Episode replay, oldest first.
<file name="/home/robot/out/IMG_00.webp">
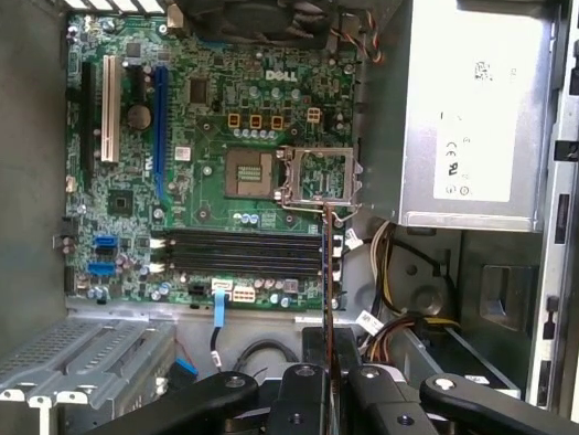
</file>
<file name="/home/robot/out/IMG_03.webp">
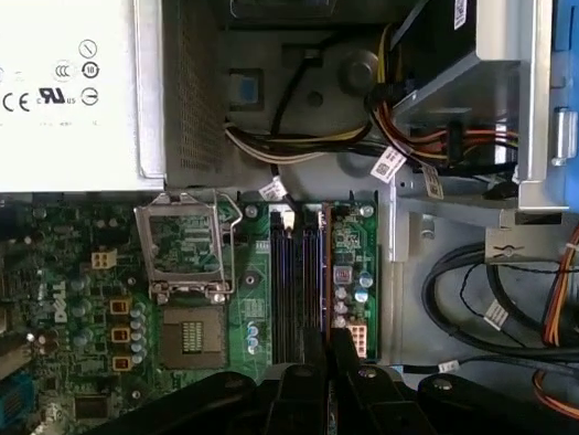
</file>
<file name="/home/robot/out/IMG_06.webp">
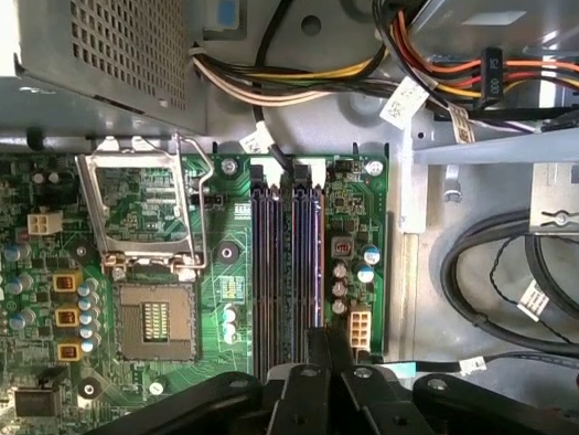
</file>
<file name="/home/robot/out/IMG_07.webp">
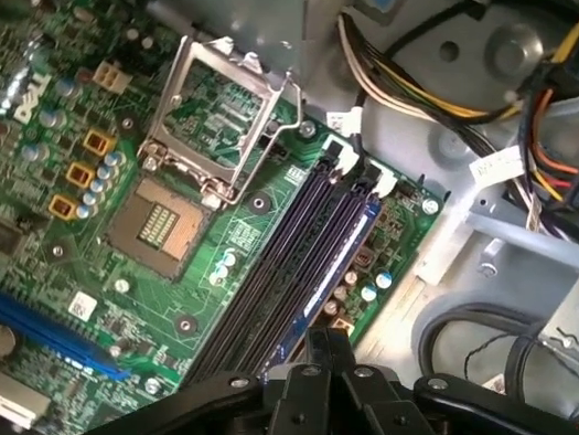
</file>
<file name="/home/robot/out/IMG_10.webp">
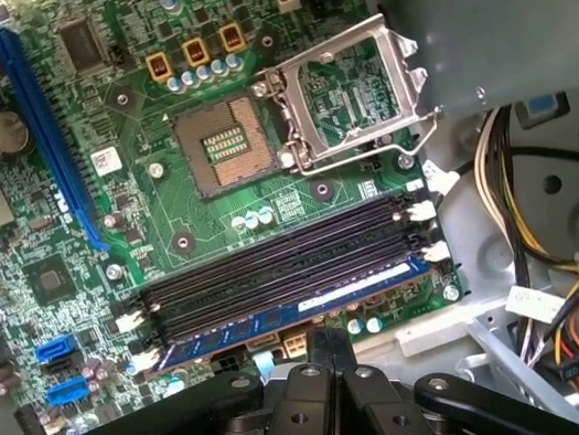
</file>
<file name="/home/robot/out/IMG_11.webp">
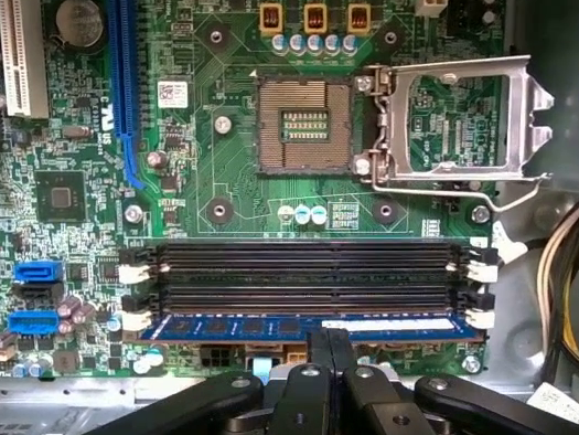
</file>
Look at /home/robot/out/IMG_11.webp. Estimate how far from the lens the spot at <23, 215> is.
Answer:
198 millimeters
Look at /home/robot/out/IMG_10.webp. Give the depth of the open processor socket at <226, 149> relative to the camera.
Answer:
213 millimeters
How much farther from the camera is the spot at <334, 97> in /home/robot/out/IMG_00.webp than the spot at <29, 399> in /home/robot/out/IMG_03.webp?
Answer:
95 millimeters
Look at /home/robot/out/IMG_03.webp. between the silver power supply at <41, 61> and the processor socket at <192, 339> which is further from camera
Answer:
The processor socket
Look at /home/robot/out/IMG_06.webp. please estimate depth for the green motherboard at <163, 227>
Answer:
220 millimeters
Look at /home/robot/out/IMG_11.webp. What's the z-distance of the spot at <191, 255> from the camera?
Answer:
194 millimeters
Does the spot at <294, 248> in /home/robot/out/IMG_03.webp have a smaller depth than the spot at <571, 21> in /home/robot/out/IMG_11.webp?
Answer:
No
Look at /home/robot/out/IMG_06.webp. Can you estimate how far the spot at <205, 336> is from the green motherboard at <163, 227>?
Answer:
60 millimeters
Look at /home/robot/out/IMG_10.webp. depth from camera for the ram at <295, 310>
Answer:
200 millimeters
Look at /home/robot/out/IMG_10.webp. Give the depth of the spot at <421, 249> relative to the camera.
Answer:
206 millimeters
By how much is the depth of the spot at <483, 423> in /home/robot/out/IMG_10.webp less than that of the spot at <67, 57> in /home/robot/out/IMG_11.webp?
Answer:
95 millimeters
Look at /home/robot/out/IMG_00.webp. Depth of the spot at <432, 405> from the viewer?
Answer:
104 millimeters
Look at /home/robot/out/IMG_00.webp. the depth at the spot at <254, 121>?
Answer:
368 millimeters
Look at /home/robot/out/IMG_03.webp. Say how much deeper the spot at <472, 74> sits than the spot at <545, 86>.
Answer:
21 millimeters
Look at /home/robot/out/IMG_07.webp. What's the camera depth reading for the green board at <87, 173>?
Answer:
213 millimeters
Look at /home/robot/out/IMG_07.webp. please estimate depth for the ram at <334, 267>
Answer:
197 millimeters
